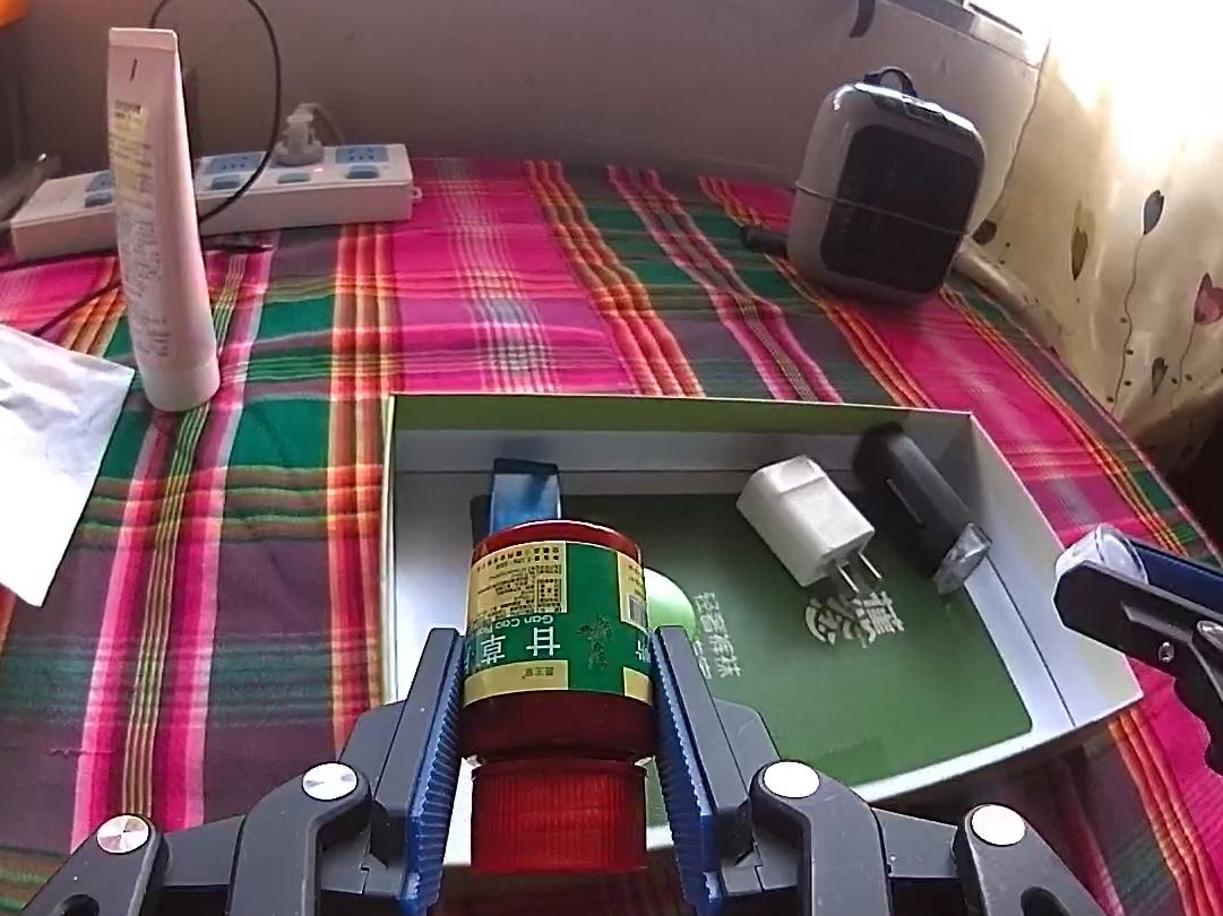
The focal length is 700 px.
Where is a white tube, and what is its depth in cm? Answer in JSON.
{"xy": [147, 130], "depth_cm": 17.3}
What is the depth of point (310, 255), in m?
0.345
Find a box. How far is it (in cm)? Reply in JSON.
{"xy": [978, 681], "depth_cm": 20.7}
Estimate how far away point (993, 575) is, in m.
0.245
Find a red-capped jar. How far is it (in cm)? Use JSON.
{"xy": [556, 723], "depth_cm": 9.5}
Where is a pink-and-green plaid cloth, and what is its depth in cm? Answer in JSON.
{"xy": [543, 252], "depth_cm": 38.4}
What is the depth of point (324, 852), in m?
0.069
